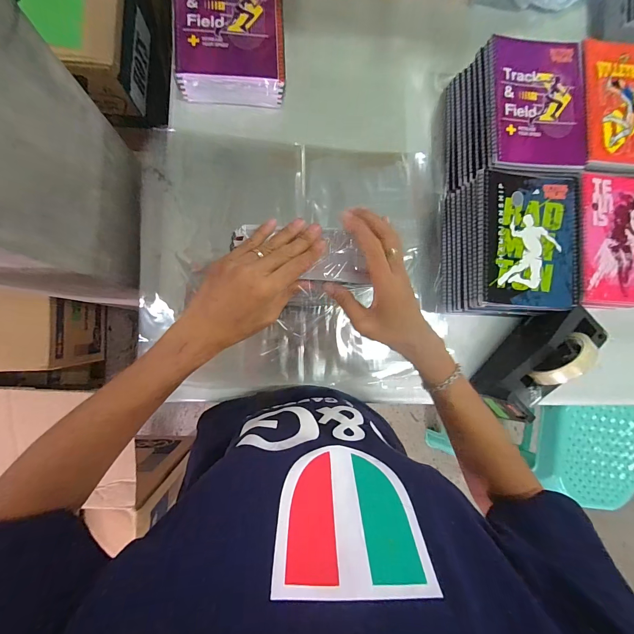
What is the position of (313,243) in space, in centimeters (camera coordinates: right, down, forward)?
(-0.3, -7.5, 33.1)

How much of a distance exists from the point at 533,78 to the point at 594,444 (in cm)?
85.4

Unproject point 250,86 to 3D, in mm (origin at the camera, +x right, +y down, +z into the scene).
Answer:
(-98, -341, 481)

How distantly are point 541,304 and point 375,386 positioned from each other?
27.2 centimetres

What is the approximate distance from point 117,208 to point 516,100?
0.667 meters

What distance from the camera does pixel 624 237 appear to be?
1.602ft

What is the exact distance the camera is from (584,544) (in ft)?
0.880

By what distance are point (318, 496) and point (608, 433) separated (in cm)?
95.4

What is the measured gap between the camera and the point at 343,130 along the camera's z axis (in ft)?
1.751

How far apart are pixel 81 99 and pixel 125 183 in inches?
5.82

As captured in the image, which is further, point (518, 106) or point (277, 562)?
point (518, 106)

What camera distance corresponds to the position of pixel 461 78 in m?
0.527

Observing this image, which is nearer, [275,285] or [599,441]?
[275,285]

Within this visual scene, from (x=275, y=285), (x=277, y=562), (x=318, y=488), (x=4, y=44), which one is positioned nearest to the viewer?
(x=277, y=562)

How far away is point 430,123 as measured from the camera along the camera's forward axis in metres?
0.563

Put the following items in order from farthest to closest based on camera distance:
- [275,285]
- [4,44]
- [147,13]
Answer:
[147,13], [4,44], [275,285]

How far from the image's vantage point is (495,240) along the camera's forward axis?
46.6 cm

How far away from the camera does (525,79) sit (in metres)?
0.479

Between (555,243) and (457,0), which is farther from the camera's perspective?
(457,0)

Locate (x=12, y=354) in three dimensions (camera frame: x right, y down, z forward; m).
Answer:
(-0.808, 0.098, 0.863)

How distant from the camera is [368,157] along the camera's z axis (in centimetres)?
53.7

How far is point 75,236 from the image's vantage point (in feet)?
1.503

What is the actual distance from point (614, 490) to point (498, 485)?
773mm
